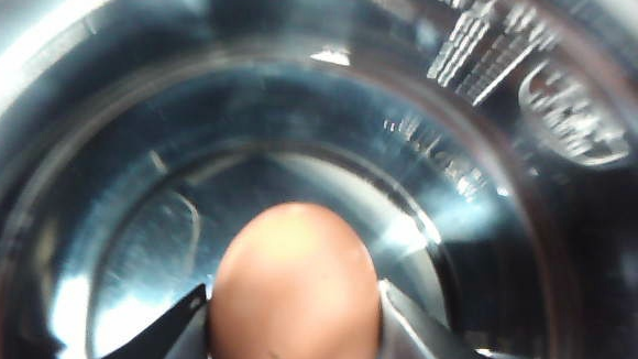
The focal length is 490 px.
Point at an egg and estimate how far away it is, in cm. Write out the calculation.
Position in the image: (294, 315)
Edge pixels: (207, 327), (378, 309)
Size in the image = √((378 - 207)² + (327 - 309)²) = 172 px
Real size ≈ 4.0 cm
Depth = focal length × real size / size in the image = 490 × 4.0 / 172 = 11.4 cm
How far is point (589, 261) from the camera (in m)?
0.137
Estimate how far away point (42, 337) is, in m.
0.174
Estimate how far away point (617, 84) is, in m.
0.113
